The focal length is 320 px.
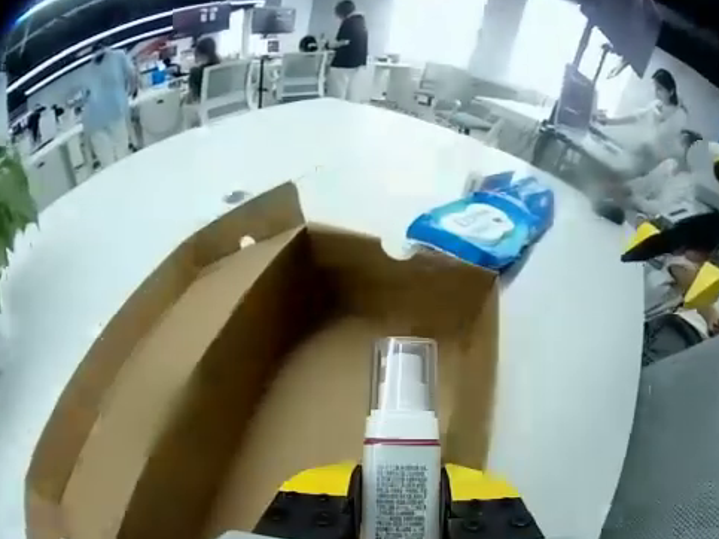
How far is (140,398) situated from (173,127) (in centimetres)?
291.6

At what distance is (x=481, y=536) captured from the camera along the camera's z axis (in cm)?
4.9

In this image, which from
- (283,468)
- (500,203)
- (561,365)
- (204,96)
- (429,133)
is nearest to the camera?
(283,468)

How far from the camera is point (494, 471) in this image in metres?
0.183

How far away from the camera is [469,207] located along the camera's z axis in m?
0.399

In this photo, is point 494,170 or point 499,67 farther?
point 499,67

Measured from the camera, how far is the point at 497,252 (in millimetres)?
320

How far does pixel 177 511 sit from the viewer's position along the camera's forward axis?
0.123 metres

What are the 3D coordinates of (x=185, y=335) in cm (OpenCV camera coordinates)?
(-12.1, 4.0, 18.9)

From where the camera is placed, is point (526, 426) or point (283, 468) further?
point (526, 426)

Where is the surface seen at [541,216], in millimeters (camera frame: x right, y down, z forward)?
(271, -90, 417)

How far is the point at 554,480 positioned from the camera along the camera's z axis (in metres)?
0.171

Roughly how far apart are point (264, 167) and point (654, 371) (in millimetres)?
685

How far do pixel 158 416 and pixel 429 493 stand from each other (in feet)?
0.459

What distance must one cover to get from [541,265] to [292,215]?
13.01 inches

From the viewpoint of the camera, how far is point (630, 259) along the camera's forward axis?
18.1cm

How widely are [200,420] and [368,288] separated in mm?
164

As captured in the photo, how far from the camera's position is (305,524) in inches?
2.36

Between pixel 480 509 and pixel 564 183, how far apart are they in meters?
0.847

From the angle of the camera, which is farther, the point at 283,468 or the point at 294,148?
the point at 294,148

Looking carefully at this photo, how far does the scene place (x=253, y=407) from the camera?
214 mm

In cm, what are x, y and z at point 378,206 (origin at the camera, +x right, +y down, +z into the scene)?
(2.7, -9.3, 45.4)

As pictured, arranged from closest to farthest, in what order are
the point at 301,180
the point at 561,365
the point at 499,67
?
the point at 561,365, the point at 301,180, the point at 499,67
